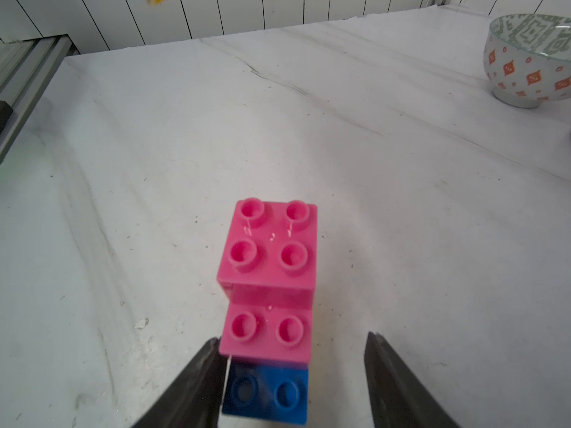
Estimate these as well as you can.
**Question:** Sideways, where's the pink square brick at pixel (266,272) compared to the fingertips? In centimetres, please. A rough figure will do.
**Answer:** left by 1

**Question:** What side-to-side motion aligns the claw with the blue brick at pixel (266,391)? In centimetres, please. A rough figure will do.
**Answer:** left by 1

**Question:** Check: the patterned bowl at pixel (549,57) lies to the left of the end effector? Yes or no?
**Answer:** no

